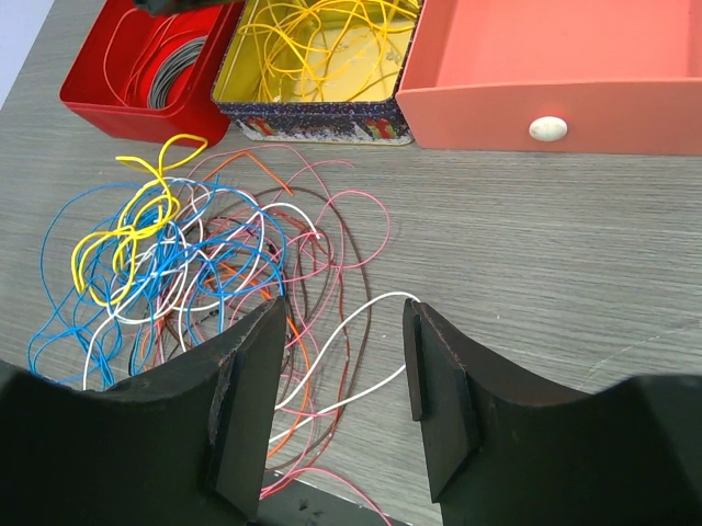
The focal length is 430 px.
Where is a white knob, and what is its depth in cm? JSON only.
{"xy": [547, 130], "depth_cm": 25.7}
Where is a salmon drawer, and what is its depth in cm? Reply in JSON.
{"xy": [614, 115], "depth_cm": 24.2}
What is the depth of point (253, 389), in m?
0.10
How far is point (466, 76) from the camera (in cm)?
33.2
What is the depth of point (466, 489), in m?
0.08
